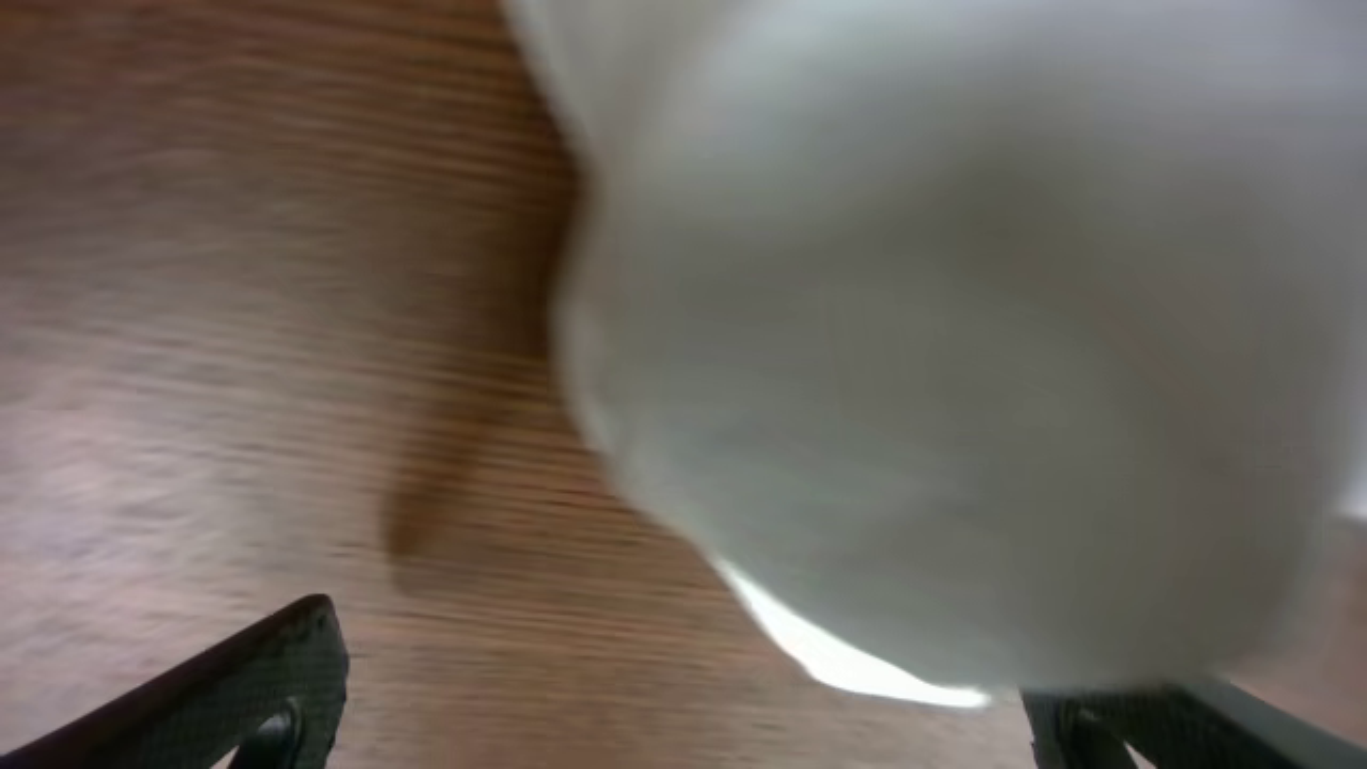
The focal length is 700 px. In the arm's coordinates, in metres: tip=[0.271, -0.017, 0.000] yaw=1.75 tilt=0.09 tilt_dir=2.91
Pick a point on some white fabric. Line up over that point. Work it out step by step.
White fabric: pixel (955, 319)
Going straight down, the gripper lands at: (676, 573)
Error right in the picture ~ 0.036 m
Error up in the picture ~ 0.042 m
Picture right, in the arm's axes = (cos(yaw), sin(yaw)) = (cos(1.75), sin(1.75)) = (-0.178, 0.984)
Picture up, in the arm's axes = (-sin(yaw), cos(yaw)) = (-0.984, -0.178)
Move = error right * picture right + error up * picture up = 0.036 * (-0.178, 0.984) + 0.042 * (-0.984, -0.178) = (-0.048, 0.028) m
Target = tip + move = (0.271, -0.017) + (-0.048, 0.028) = (0.223, 0.011) m
Distance to move = sqrt((-0.048)**2 + 0.028**2) = 0.056 m
Lined up before the move (within 0.02 m)? 0.056 >= 0.02, so no
